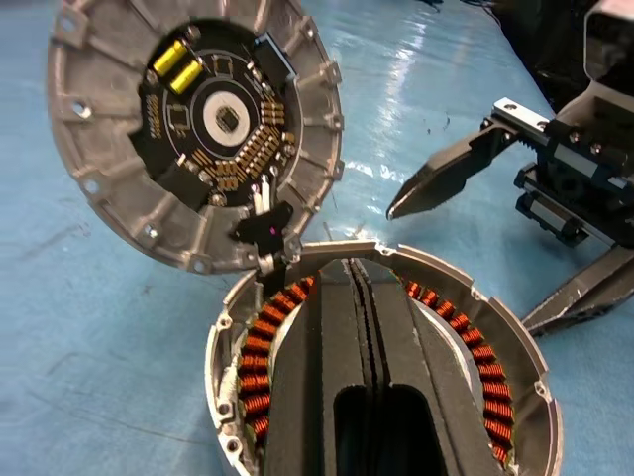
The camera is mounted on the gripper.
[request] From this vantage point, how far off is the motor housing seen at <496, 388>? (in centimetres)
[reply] 11.5 centimetres or so.
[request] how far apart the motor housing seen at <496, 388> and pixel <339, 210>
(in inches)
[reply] Somewhere around 4.9 inches.
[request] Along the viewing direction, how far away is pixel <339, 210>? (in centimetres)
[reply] Looks like 21.4 centimetres.
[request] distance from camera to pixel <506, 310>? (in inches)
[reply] Somewhere near 5.0 inches.
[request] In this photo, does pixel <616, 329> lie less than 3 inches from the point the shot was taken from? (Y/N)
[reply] N.
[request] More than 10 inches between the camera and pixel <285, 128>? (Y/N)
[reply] N.
